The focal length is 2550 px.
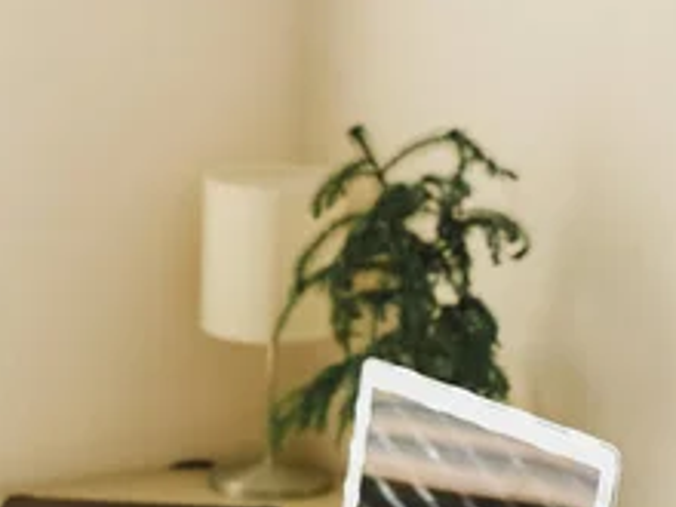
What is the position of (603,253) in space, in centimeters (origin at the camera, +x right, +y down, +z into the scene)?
(24, 0, 237)

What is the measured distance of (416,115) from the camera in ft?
8.58

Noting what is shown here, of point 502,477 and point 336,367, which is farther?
point 336,367

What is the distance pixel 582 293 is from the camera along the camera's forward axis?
2403 millimetres

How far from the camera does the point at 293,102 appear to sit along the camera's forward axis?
281 centimetres

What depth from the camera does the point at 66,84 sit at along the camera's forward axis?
8.71 ft

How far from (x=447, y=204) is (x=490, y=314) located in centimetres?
11

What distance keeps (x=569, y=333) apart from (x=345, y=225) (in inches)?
9.3

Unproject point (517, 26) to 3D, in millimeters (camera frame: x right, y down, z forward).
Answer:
(170, -216, 2456)

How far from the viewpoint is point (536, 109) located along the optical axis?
2440 millimetres

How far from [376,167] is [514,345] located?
0.72 feet

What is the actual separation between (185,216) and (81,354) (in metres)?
0.19

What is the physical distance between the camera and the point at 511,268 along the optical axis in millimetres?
2494

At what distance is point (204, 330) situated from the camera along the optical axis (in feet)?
8.85

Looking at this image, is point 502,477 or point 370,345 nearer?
point 502,477

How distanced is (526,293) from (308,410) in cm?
24

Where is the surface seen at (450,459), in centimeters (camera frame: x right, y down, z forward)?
(9, 16, 199)

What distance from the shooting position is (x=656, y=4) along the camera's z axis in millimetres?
2286

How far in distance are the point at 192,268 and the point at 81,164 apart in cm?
18

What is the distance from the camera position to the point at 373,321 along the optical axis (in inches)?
96.9
